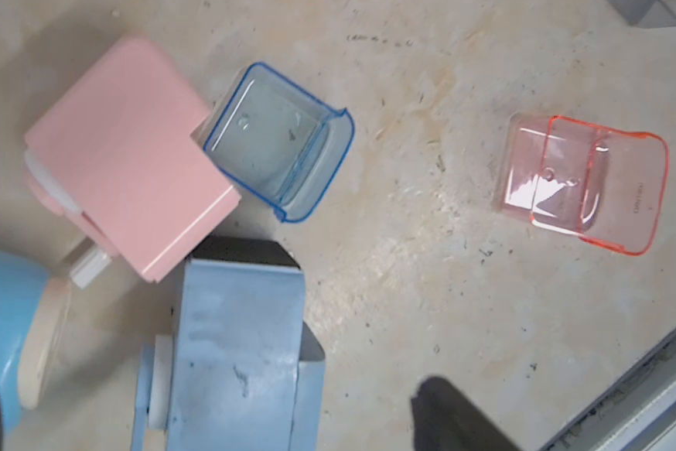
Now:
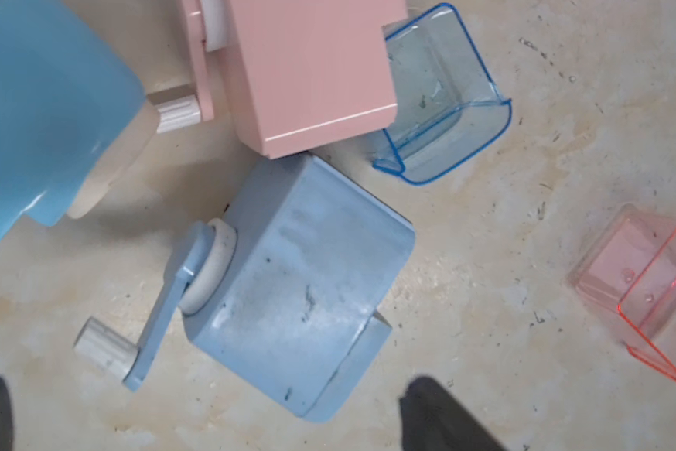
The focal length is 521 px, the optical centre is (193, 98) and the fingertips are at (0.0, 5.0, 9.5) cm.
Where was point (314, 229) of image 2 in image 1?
[216, 320]
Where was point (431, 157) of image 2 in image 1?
[312, 184]
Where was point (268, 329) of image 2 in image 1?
[219, 417]
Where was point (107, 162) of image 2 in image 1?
[29, 352]
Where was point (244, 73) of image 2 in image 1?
[102, 230]
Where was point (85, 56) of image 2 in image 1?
out of view
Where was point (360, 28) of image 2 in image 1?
[172, 146]
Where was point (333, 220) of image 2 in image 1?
[229, 303]
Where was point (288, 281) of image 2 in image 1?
[216, 373]
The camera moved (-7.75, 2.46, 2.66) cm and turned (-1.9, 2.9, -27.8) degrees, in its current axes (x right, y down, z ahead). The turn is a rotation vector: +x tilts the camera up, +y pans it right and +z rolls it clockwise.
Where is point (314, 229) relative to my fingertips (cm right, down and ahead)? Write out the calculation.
Same point in image 1: (216, 320)
Lens distortion: small
Without the rotation = (216, 320) rotated by (1.9, -2.9, 27.8) degrees = (89, 280)
Parallax in x = 89 - 314 = -225 px
Pixels from centre = 89 - 193 = -104 px
Depth = (focal length * move right - pixels from centre * move ahead) / parallax = (521 * (-7.75) - (-104) * 2.66) / (-225) = (-4037.75 - (-276.64)) / (-225) = -3761.11 / (-225) = 16.7 cm
Right of the camera: about 3.9 cm
Down from the camera: about 3.9 cm
From the fingertips = (right, down, depth) - fingertips = (3.9, 3.9, 16.7) - (0.0, 5.0, 9.5) = (3.9, -1.1, 7.2) cm
Between the fingers? no
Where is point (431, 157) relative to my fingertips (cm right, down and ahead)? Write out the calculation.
Same point in image 1: (312, 184)
Lens distortion: small
Without the rotation = (312, 184) rotated by (1.9, -2.9, 27.8) degrees = (236, 205)
Parallax in x = 236 - 431 = -195 px
Pixels from centre = 236 - 193 = 43 px
Depth = (focal length * move right - pixels from centre * move ahead) / parallax = (521 * (-7.75) - 43 * 2.66) / (-195) = (-4037.75 - 114.38) / (-195) = -4152.13 / (-195) = 21.3 cm
Right of the camera: about 9.7 cm
Down from the camera: about 2.2 cm
From the fingertips = (right, down, depth) - fingertips = (9.7, 2.2, 21.3) - (0.0, 5.0, 9.5) = (9.7, -2.8, 11.8) cm
Between the fingers? no
